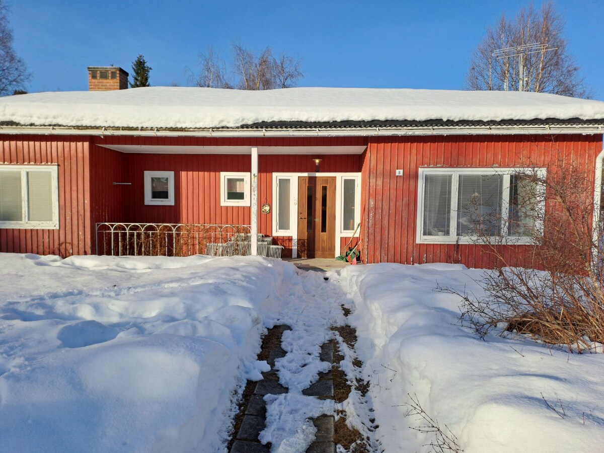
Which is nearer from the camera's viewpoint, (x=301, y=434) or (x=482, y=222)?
(x=301, y=434)

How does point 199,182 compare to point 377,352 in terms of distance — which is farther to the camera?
point 199,182

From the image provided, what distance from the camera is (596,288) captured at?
2.94 m

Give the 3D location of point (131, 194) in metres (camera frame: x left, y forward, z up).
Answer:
(4.42, 9.40, 0.84)

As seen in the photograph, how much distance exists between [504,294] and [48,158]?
338 inches

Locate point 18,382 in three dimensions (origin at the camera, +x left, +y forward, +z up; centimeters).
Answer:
(164, 210, -90)

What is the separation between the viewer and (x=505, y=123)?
6.64m

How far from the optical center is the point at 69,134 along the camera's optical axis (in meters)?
7.29

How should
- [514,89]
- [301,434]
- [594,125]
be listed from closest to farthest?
[301,434]
[594,125]
[514,89]

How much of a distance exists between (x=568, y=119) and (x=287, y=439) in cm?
721

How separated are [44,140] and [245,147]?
4136 mm

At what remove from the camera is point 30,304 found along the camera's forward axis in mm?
4355

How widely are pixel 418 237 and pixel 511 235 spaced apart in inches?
67.5

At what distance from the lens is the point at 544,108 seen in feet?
21.7

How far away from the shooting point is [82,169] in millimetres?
7645

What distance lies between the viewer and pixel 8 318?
372cm

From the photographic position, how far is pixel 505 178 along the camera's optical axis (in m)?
7.03

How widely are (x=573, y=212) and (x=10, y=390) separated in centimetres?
433

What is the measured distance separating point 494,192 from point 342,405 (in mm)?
5763

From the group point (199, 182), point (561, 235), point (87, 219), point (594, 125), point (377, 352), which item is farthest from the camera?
point (199, 182)

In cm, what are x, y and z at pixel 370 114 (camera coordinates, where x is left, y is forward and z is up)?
(-131, 693, 213)

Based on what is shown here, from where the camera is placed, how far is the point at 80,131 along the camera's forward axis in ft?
23.6

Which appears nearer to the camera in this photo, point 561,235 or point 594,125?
point 561,235
